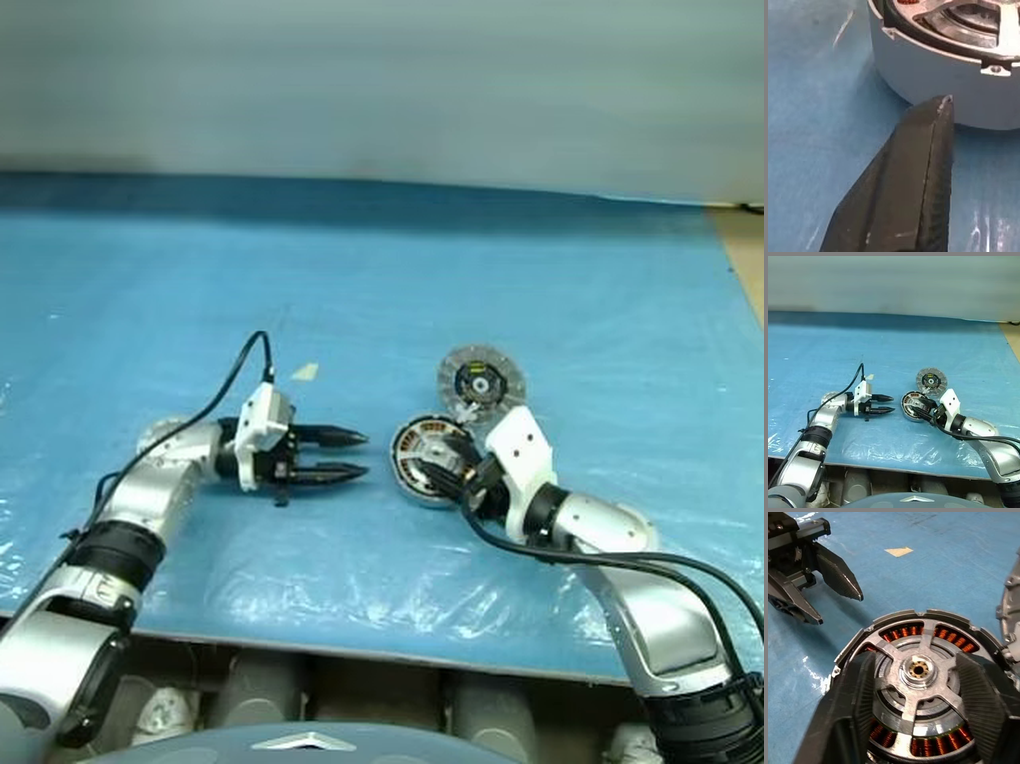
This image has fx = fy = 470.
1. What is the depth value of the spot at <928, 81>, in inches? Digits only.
5.4
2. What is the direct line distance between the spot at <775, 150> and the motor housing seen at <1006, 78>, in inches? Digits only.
3.0
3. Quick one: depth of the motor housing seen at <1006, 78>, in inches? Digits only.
4.9
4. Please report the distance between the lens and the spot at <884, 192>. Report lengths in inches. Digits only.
2.6
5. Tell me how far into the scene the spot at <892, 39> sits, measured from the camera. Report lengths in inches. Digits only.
5.5
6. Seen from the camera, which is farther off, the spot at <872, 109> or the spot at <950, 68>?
spot at <872, 109>
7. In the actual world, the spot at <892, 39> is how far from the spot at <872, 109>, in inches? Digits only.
1.3
